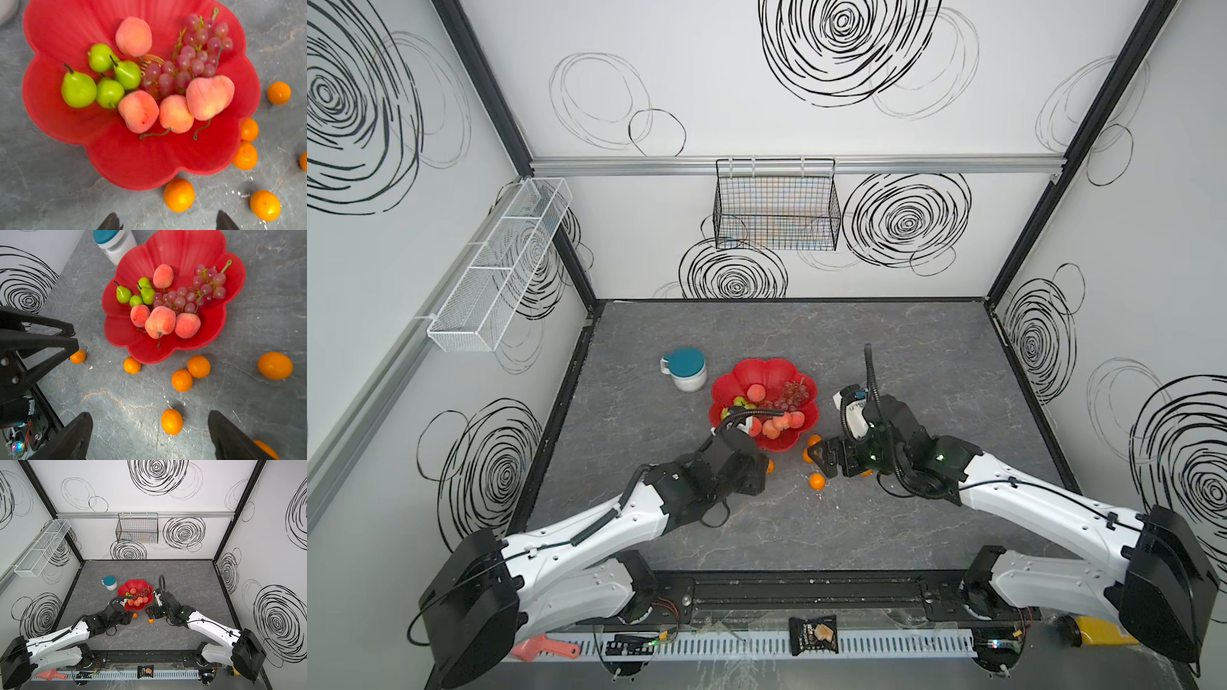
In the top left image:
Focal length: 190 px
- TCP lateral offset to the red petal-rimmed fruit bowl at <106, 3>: left 7.4 centimeters
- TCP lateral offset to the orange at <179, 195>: right 1.2 centimeters
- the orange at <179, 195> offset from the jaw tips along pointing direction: 7.2 centimeters
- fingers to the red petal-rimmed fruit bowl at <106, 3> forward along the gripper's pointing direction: 20.0 centimeters
